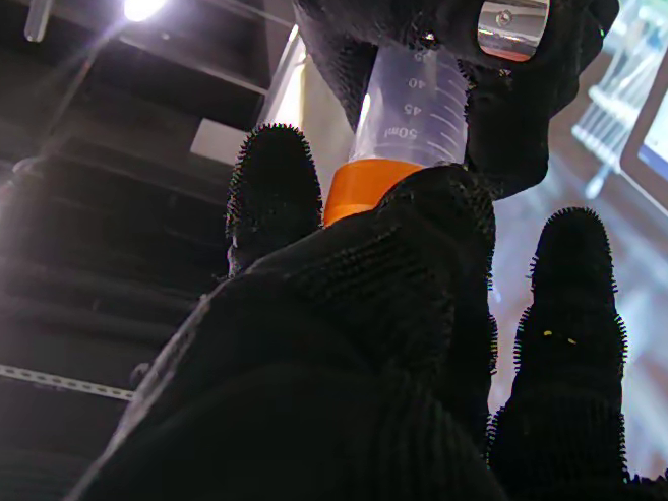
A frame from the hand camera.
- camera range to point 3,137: 399.5 cm
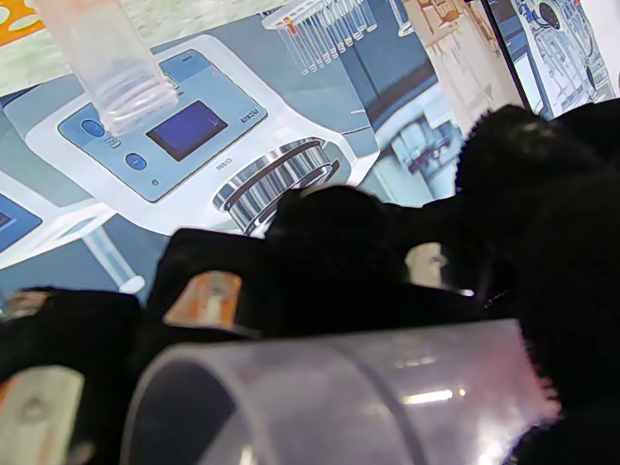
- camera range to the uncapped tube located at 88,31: 15.8 cm
